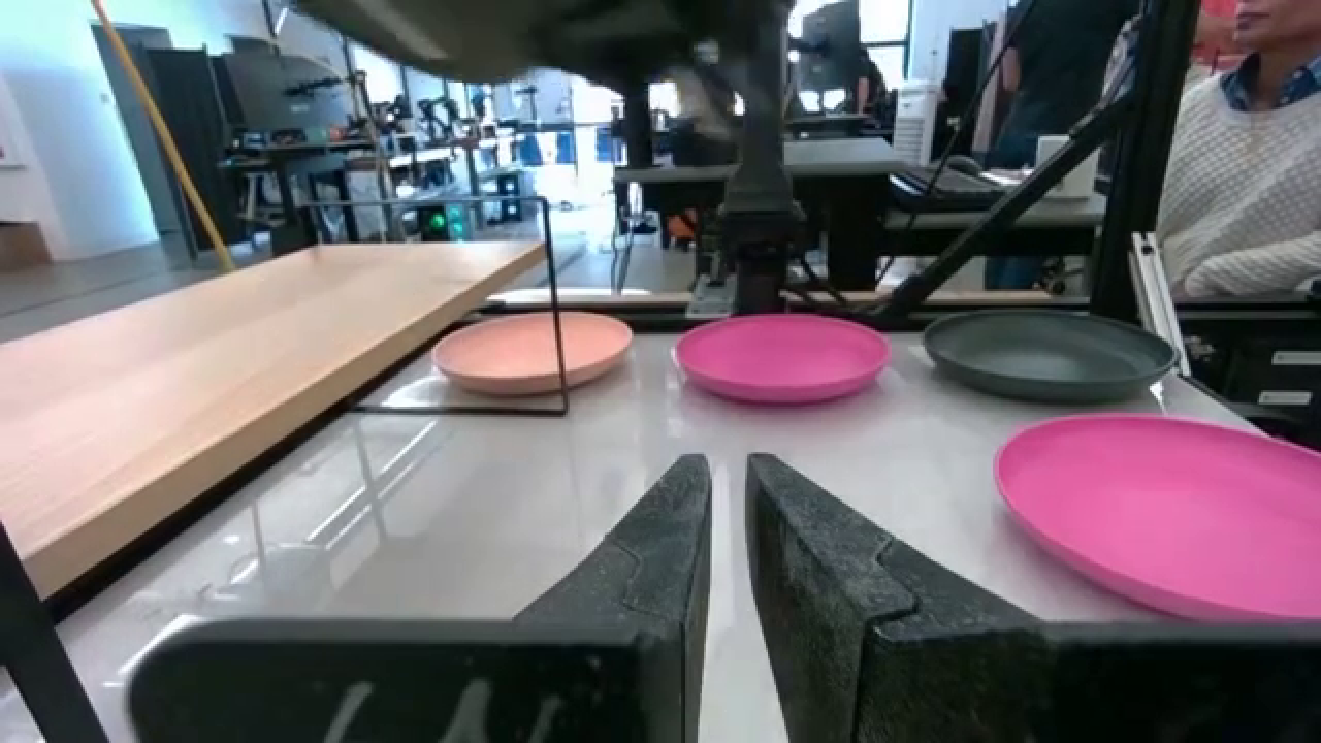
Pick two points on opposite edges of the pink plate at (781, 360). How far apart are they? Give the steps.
Real size ~ 18.7 cm
Edges: (678, 359), (888, 359)
Apparent size = 888 - 678 = 210 px
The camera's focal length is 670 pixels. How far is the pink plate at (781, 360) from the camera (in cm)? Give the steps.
Depth = focal length * real size / apparent size = 670 * 18.7 / 210 = 59.7 cm
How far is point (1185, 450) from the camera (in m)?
0.420
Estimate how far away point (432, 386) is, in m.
0.634
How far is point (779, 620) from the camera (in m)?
0.084
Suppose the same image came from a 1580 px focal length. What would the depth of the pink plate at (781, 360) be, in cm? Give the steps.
Depth = focal length * real size / apparent size = 1580 * 18.7 / 210 = 140.7 cm
